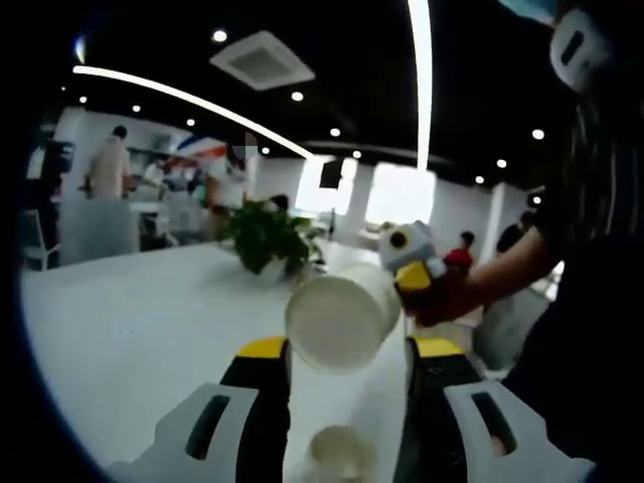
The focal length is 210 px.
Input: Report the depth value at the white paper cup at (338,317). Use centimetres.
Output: It's roughly 10 cm from the lens.
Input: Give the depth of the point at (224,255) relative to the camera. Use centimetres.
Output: 101 cm, roughly.
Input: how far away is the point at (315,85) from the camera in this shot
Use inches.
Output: Looks like 100 in.
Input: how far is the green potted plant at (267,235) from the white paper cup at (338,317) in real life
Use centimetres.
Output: 63 cm
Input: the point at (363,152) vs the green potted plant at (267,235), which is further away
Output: The point at (363,152) is the more distant one.
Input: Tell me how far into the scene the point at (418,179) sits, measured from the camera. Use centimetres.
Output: About 509 cm from the camera.
